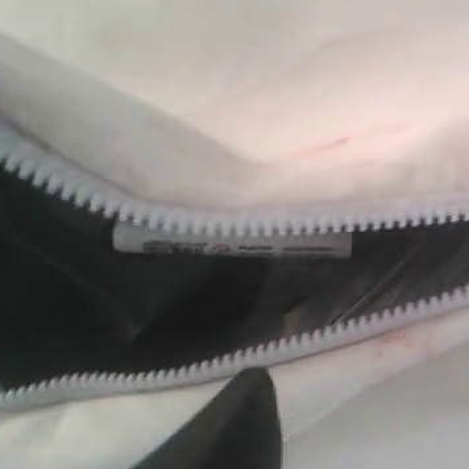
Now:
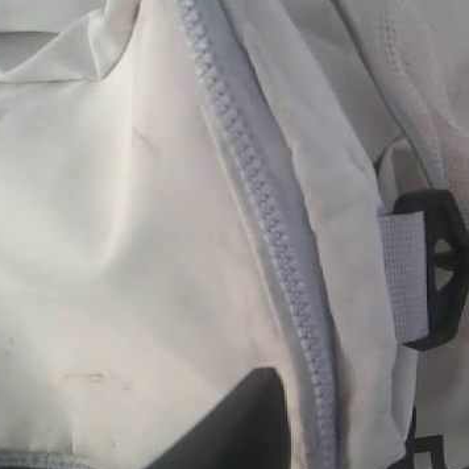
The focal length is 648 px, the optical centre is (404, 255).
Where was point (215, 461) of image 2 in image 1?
on the gripper
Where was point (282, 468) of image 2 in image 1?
on the gripper
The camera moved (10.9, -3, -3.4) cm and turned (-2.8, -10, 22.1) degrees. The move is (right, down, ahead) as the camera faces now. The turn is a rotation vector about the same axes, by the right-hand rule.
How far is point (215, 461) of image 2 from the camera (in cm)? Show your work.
Match in image 1: it moves with the camera, so can't triangulate
Estimated depth ≈ 8.6 cm
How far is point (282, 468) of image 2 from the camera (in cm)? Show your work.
Match in image 1: it moves with the camera, so can't triangulate
Estimated depth ≈ 11.2 cm
